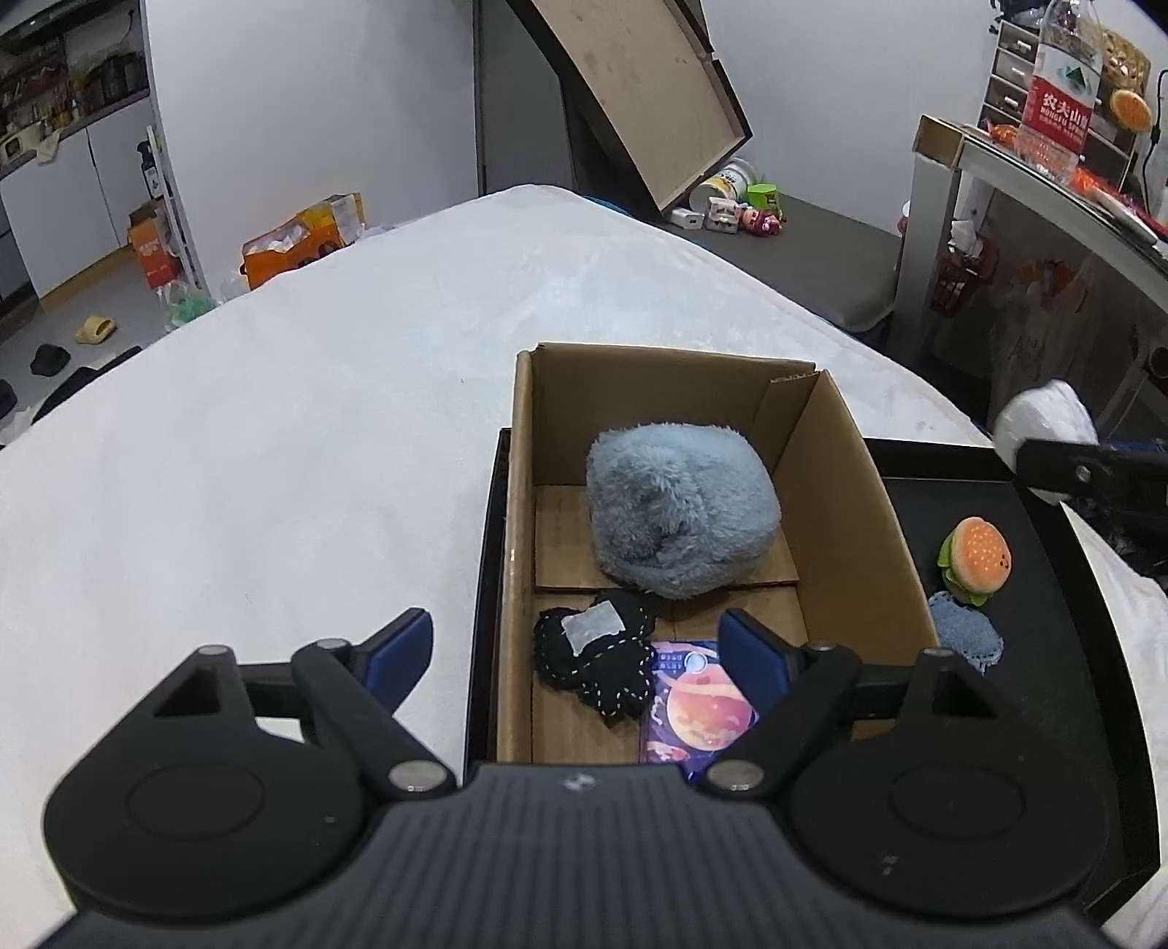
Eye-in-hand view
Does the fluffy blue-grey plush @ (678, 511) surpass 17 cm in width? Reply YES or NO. NO
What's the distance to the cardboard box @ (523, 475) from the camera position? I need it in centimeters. 19.5 cm or so.
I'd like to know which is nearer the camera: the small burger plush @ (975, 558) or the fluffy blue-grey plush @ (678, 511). The fluffy blue-grey plush is nearer the lens.
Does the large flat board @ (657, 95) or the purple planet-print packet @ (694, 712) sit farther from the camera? That's the large flat board.
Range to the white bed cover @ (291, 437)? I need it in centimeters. That's 35.3 cm.
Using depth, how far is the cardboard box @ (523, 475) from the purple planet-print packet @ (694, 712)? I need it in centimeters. Roughly 11.7 cm.
